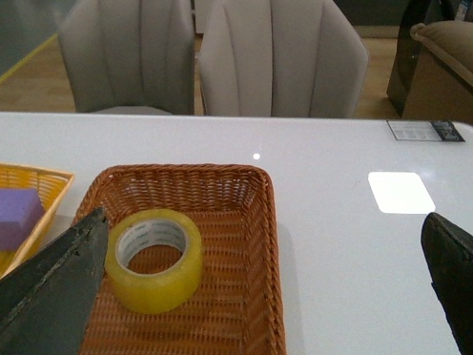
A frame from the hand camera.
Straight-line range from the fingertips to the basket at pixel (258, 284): 354 millimetres.
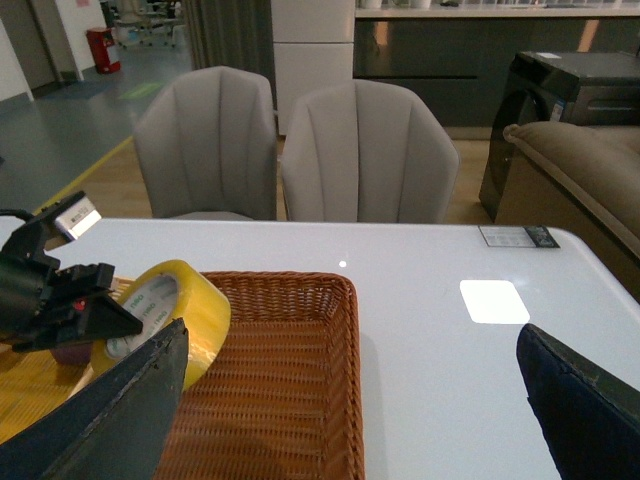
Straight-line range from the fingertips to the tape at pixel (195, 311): 259 millimetres.
